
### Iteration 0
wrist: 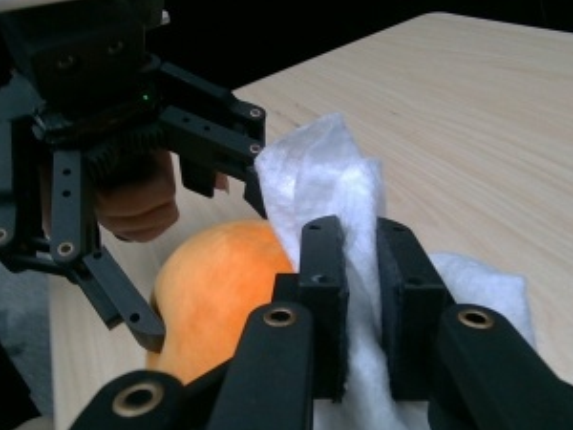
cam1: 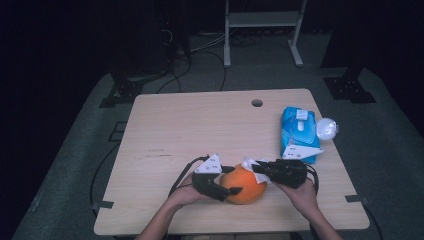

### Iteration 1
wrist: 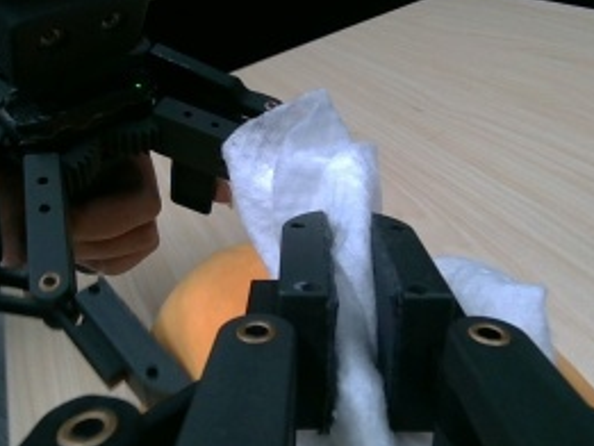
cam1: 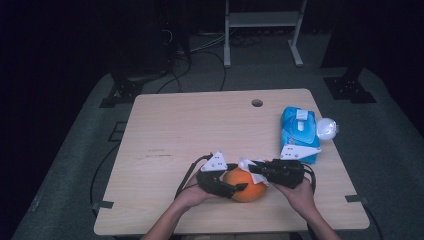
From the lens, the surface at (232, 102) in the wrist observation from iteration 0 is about 0.195 meters away.
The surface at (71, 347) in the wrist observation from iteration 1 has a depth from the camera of 0.282 meters.
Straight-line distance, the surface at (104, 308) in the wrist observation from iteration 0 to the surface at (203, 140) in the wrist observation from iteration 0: 0.080 meters.
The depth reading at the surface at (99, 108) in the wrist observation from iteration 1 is 0.158 meters.
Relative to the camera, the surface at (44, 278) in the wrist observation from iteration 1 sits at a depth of 0.126 meters.
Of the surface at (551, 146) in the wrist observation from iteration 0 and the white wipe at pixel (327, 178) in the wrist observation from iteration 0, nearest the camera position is the white wipe at pixel (327, 178) in the wrist observation from iteration 0.
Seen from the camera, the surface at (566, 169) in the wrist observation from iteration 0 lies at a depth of 0.292 meters.
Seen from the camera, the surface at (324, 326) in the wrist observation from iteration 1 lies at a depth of 0.072 meters.
